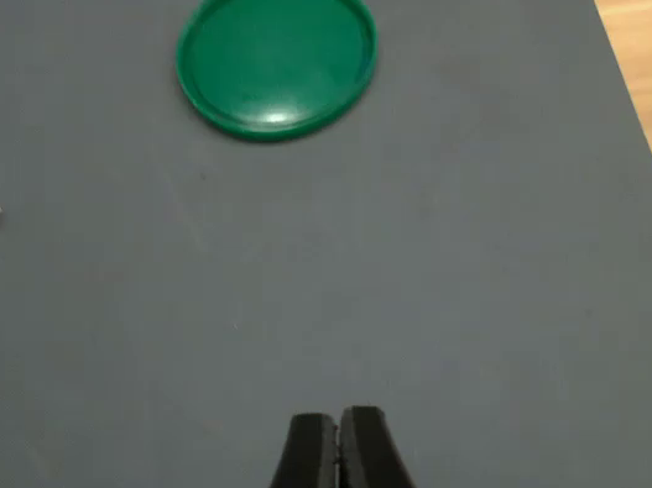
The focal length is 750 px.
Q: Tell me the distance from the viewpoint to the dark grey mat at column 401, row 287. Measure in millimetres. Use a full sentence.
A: From the viewpoint of this photo, the dark grey mat at column 401, row 287 is 283 millimetres away.
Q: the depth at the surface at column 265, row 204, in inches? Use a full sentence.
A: Looking through the camera, the surface at column 265, row 204 is about 12.0 inches away.
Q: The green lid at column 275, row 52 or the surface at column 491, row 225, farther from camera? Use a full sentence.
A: For the green lid at column 275, row 52 versus the surface at column 491, row 225, the deeper object is the green lid at column 275, row 52.
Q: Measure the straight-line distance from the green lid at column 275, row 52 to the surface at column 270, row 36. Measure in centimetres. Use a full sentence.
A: The Euclidean distance from the green lid at column 275, row 52 to the surface at column 270, row 36 measures 0.9 centimetres.
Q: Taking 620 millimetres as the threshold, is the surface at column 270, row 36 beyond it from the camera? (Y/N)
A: N
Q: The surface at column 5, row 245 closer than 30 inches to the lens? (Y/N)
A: Y
